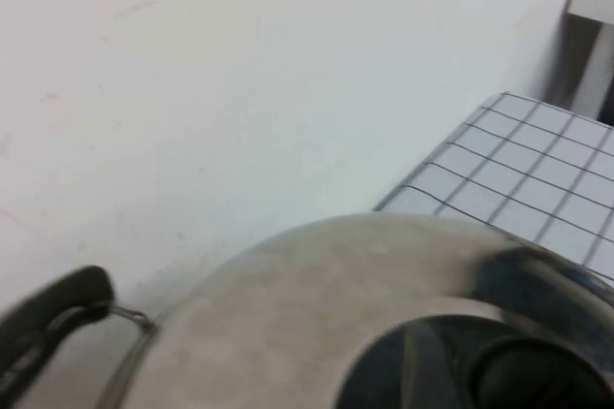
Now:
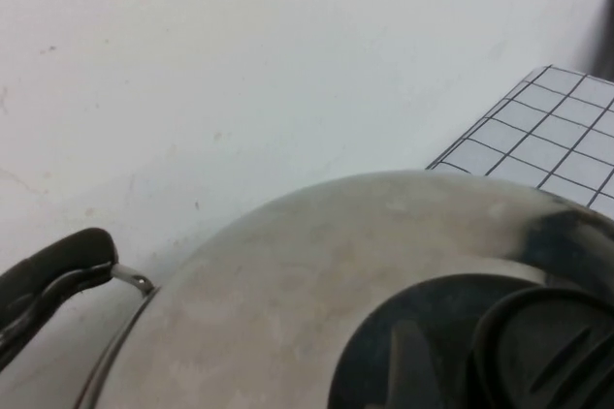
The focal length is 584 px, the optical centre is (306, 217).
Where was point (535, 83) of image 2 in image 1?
[493, 110]
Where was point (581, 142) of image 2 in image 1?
[536, 168]
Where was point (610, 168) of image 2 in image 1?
[563, 192]
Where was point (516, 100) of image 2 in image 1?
[475, 125]
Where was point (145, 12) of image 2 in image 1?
[139, 58]
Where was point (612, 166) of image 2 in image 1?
[565, 190]
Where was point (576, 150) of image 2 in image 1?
[531, 175]
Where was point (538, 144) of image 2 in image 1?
[496, 169]
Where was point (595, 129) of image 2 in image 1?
[548, 155]
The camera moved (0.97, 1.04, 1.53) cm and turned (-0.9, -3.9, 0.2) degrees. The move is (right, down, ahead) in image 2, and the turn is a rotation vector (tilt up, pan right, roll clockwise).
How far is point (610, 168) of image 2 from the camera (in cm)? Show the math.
Same point in image 1: (563, 192)
Lens distortion: small
Without the rotation = (563, 192) rotated by (0.9, 3.9, -0.2) degrees = (612, 181)
Parallax in y = 181 − 168 = 13 px
Pixels from centre = 181 − 217 = -36 px
Depth = (focal length × move down − pixels from centre × move ahead) / parallax = (584 × 1.04 − (-36) × 1.53) / 13 = (607.36 − (-55.08)) / 13 = 662.44 / 13 = 51.0 cm
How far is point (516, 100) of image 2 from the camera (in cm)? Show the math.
Same point in image 1: (475, 125)
Lens distortion: small
Without the rotation = (475, 125) rotated by (0.9, 3.9, -0.2) degrees = (519, 113)
Parallax in y = 113 − 100 = 13 px
Pixels from centre = 113 − 217 = -104 px
Depth = (focal length × move down − pixels from centre × move ahead) / parallax = (584 × 1.04 − (-104) × 1.53) / 13 = (607.36 − (-159.12)) / 13 = 766.48 / 13 = 59.0 cm
